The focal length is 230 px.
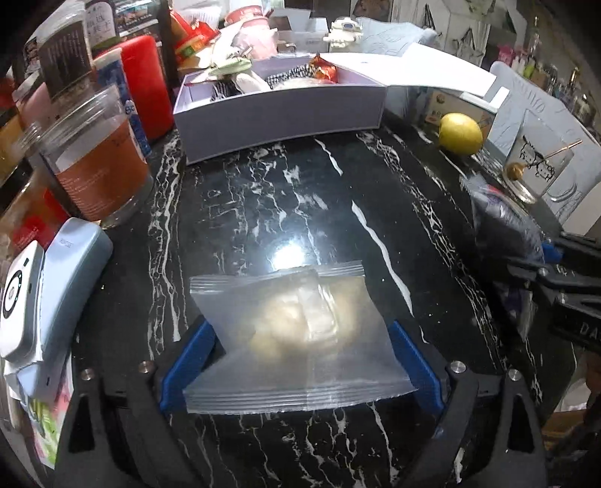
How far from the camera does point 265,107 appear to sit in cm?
18.0

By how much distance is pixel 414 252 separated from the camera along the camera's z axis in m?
0.144

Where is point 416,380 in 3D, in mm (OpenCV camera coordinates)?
(46, 49, 72)

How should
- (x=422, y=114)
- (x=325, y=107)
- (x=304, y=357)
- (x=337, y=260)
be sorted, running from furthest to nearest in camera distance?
(x=422, y=114)
(x=325, y=107)
(x=337, y=260)
(x=304, y=357)

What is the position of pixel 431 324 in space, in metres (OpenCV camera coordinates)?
(0.079, 0.042, 0.117)

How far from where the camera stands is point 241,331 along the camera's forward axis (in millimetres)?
113

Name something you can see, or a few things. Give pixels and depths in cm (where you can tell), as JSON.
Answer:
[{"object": "blue-grey case", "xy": [71, 285]}, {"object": "red canister", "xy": [145, 83]}, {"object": "black marble table", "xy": [286, 195], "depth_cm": 17.1}, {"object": "clear packet", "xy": [297, 338]}]

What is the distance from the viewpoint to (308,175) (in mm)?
185

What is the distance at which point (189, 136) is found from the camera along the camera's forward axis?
0.175m

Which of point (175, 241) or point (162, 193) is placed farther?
point (162, 193)

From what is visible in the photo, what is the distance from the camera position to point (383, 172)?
0.191 metres

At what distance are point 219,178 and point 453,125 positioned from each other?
260 mm

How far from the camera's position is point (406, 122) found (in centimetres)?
26.6

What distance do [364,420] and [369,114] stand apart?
0.281 metres

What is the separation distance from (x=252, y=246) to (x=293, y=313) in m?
0.053

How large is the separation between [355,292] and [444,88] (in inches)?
12.05

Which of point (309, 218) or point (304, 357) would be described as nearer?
point (304, 357)

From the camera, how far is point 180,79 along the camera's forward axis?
0.920 ft
